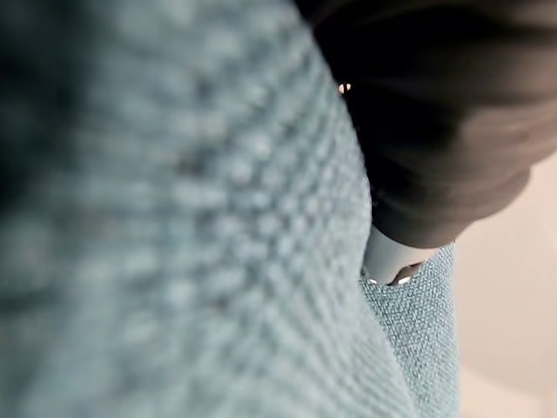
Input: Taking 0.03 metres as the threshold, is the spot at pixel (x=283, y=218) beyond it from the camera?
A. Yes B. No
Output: A
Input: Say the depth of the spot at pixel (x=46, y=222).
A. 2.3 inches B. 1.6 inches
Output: B
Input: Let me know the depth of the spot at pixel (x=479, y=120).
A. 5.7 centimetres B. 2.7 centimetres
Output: A
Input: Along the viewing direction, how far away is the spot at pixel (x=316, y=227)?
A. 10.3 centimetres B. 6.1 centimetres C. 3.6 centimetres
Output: B
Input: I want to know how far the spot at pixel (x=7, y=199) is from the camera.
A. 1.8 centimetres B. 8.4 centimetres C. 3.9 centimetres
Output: C
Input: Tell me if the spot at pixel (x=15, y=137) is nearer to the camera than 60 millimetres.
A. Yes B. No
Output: A
